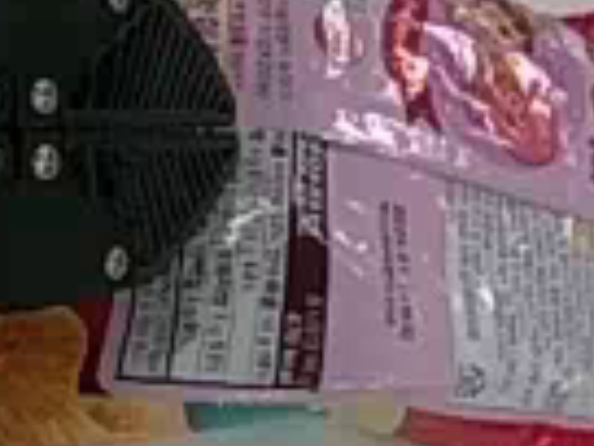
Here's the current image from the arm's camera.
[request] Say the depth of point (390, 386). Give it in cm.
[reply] Approximately 20.8 centimetres.
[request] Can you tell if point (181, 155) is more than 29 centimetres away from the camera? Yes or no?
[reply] no
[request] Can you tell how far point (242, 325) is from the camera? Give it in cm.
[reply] Roughly 19.4 centimetres from the viewpoint.
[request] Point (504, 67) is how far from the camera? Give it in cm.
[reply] Close to 26.0 centimetres.
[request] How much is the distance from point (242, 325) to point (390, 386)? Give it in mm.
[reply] That's roughly 36 millimetres.
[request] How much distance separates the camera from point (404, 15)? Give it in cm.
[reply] Depth: 24.2 centimetres.
